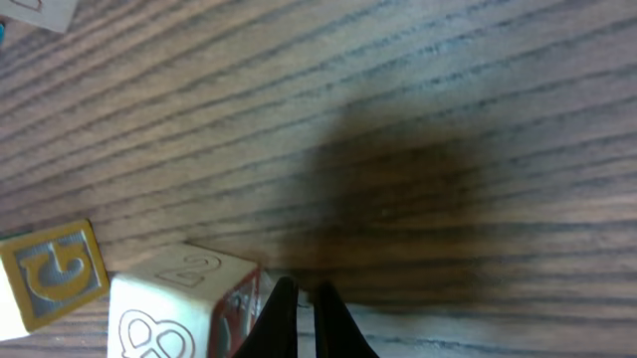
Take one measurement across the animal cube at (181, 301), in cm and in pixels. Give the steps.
Actual size ≈ 4.0 cm
Edges: (110, 301), (257, 301)
Apparent size = 257 - 110 = 147 px
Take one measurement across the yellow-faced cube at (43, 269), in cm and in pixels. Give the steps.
Actual size ≈ 2.9 cm
Edges: (34, 233), (56, 318)
Apparent size = √((56 - 34)² + (318 - 233)²) = 88 px
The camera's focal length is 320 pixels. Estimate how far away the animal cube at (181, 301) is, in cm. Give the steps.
Distance = focal length × actual size / apparent size = 320 × 4.0 / 147 = 8.7 cm
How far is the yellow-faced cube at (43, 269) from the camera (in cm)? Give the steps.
Distance = focal length × actual size / apparent size = 320 × 2.9 / 88 = 10.5 cm
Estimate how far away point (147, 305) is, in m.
0.082
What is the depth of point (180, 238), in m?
0.114
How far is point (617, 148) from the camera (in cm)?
7.9
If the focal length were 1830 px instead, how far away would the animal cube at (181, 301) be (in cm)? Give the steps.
Distance = focal length × actual size / apparent size = 1830 × 4.0 / 147 = 49.8 cm
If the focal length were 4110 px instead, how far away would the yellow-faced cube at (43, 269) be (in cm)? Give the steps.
Distance = focal length × actual size / apparent size = 4110 × 2.9 / 88 = 135.4 cm
